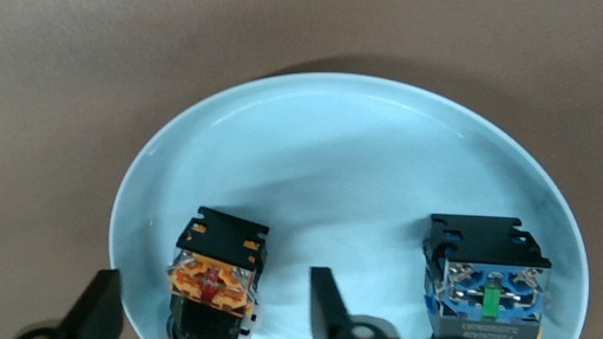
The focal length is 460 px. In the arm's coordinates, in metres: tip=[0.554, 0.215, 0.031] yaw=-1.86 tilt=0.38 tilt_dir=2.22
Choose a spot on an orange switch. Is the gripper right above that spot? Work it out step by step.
Orange switch: pixel (212, 294)
Going straight down, the gripper lands at: (226, 264)
Gap right in the image ≈ -0.005 m
Gap up in the image ≈ -0.014 m
Image right, in the arm's axes = (cos(yaw), sin(yaw)) = (cos(-1.86), sin(-1.86)) = (-0.285, -0.958)
Image up, in the arm's axes = (-sin(yaw), cos(yaw)) = (0.958, -0.285)
Move = gap right · image right + gap up · image up = -0.005 · (-0.285, -0.958) + (-0.014) · (0.958, -0.285) = (-0.012, 0.009) m
Target = tip + move = (0.554, 0.215) + (-0.012, 0.009) = (0.542, 0.224) m
Distance to move = √((-0.012)² + 0.009²) = 0.015 m
Lined up (within 0.02 m)? 0.015 < 0.02, so yes
